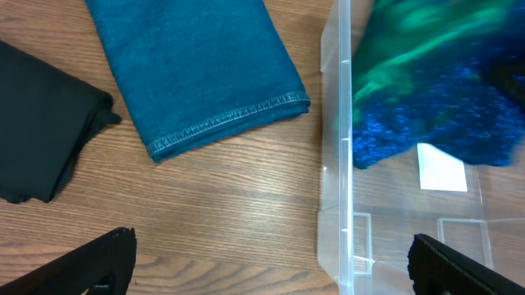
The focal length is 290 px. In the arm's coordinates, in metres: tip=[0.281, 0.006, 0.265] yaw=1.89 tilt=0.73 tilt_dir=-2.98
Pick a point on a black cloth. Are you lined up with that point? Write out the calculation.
Black cloth: pixel (51, 112)
Where the gripper would land if it went straight down: (238, 225)
Gap right in the picture ≈ -0.219 m
Gap up in the picture ≈ 0.123 m
Picture right, in the arm's axes = (cos(yaw), sin(yaw)) = (cos(1.89), sin(1.89)) = (-0.314, 0.949)
Picture up, in the arm's axes = (-sin(yaw), cos(yaw)) = (-0.949, -0.314)
Move = gap right * picture right + gap up * picture up = -0.219 * (-0.314, 0.949) + 0.123 * (-0.949, -0.314) = (-0.048, -0.246) m
Target = tip + move = (0.281, 0.006) + (-0.048, -0.246) = (0.233, -0.240) m
Distance to move = sqrt((-0.048)^2 + (-0.246)^2) = 0.251 m
Lined up (within 0.02 m)? 0.251 >= 0.02, so no
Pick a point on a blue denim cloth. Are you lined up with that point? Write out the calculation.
Blue denim cloth: pixel (206, 75)
Where the gripper would land if it went straight down: (238, 225)
Gap right in the picture ≈ -0.048 m
Gap up in the picture ≈ 0.175 m
Picture right, in the arm's axes = (cos(yaw), sin(yaw)) = (cos(1.89), sin(1.89)) = (-0.314, 0.949)
Picture up, in the arm's axes = (-sin(yaw), cos(yaw)) = (-0.949, -0.314)
Move = gap right * picture right + gap up * picture up = -0.048 * (-0.314, 0.949) + 0.175 * (-0.949, -0.314) = (-0.151, -0.101) m
Target = tip + move = (0.281, 0.006) + (-0.151, -0.101) = (0.130, -0.095) m
Distance to move = sqrt((-0.151)^2 + (-0.101)^2) = 0.182 m
Lined up (within 0.02 m)? 0.182 >= 0.02, so no
